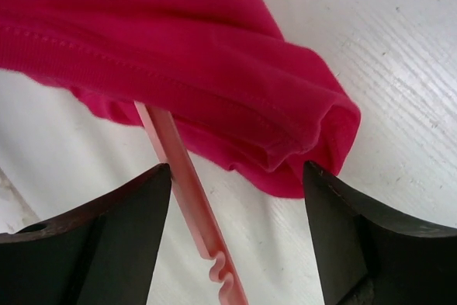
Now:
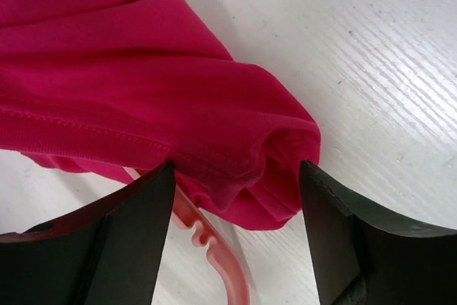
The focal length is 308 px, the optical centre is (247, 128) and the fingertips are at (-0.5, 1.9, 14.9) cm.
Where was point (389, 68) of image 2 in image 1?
[431, 43]
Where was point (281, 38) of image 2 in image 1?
[332, 10]
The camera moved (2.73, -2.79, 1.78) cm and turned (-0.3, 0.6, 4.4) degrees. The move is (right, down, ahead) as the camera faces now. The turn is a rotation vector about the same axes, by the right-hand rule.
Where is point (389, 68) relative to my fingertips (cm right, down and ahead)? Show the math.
Same point in image 1: (431, 43)
Lens distortion: small
Corrected for the turn = (431, 43) rotated by (0.3, -0.6, -4.4) degrees = (420, 28)
Parallax in y = 28 - 68 = -40 px
Pixels from centre = 28 - 128 = -100 px
Depth = (focal length * move down - pixels from centre * move ahead) / parallax = (308 * (-2.79) - (-100) * 1.78) / (-40) = (-859.32 - (-178)) / (-40) = -681.32 / (-40) = 17.0 cm
Right of the camera = (x - centre x) * depth / focal length = (389 - 247) * 17.0 / 308 = 7.8 cm
Down from the camera = (y - centre y) * depth / focal length = (68 - 128) * 17.0 / 308 = -3.3 cm
Offset = (right, down, depth) - fingertips = (7.8, -3.3, 17.0) - (-0.5, 1.9, 14.9) = (8.3, -5.2, 2.1) cm
Between the fingers? no
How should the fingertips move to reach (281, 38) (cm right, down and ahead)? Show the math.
Same point in image 1: (332, 10)
Lens distortion: small
Corrected for the turn = (332, 10) rotated by (0.3, -0.6, -4.4) degrees = (319, 2)
Parallax in x = 319 - 281 = 38 px
Pixels from centre = 319 - 247 = 72 px
Depth = (focal length * move right - pixels from centre * move ahead) / parallax = (308 * 2.73 - 72 * 1.78) / 38 = (840.84 - 128.16) / 38 = 712.68 / 38 = 18.8 cm
Right of the camera = (x - centre x) * depth / focal length = (281 - 247) * 18.8 / 308 = 2.1 cm
Down from the camera = (y - centre y) * depth / focal length = (38 - 128) * 18.8 / 308 = -5.5 cm
Offset = (right, down, depth) - fingertips = (2.1, -5.5, 18.8) - (-0.5, 1.9, 14.9) = (2.6, -7.4, 3.9) cm
Between the fingers? no
